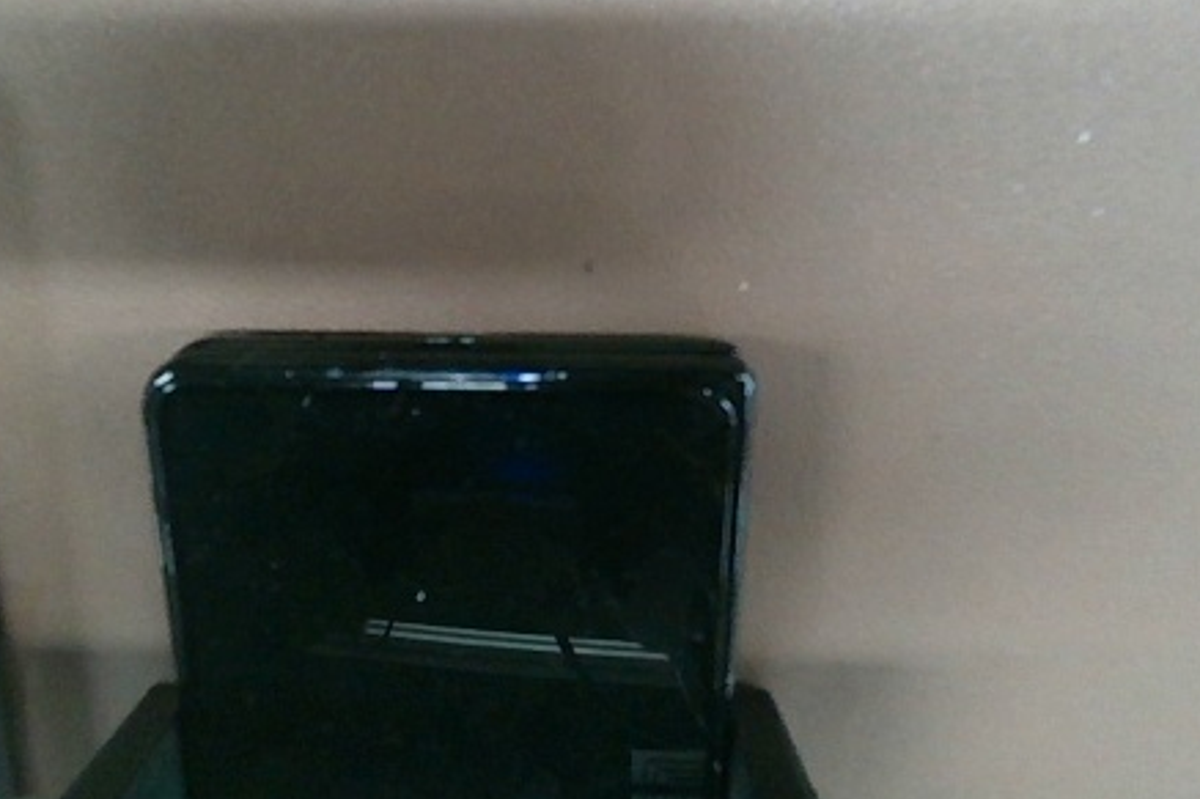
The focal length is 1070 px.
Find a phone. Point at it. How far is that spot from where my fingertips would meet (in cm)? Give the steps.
Where the fingertips would meet: pixel (469, 728), depth ≈ 16.4 cm
Phone: pixel (457, 550), depth ≈ 12.8 cm
Ahead = object depth - fingertip depth = 12.8 - 16.4 = -3.6 cm
Right of the fingertips ≈ 0.1 cm
Down from the fingertips ≈ -3.5 cm
Straight-line distance = √(ahead² + right² + down²) = √((-3.6)² + 0.1² + (-3.5)²) = 5.0 cm
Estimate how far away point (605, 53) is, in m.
0.12
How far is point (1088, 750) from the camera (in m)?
0.15
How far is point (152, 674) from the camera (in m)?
0.15
